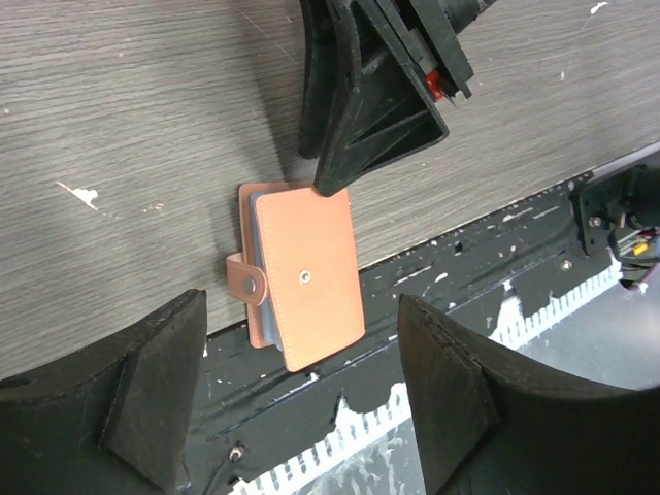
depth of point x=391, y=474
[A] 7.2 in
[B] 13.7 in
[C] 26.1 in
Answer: [B] 13.7 in
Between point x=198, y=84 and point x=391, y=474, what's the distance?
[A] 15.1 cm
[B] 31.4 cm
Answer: [B] 31.4 cm
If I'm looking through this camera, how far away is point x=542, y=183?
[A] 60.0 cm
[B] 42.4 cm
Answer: [B] 42.4 cm
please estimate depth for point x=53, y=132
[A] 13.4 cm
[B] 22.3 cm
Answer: [B] 22.3 cm
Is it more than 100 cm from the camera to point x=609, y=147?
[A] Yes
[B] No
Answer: [B] No
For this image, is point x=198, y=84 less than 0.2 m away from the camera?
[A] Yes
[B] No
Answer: [B] No
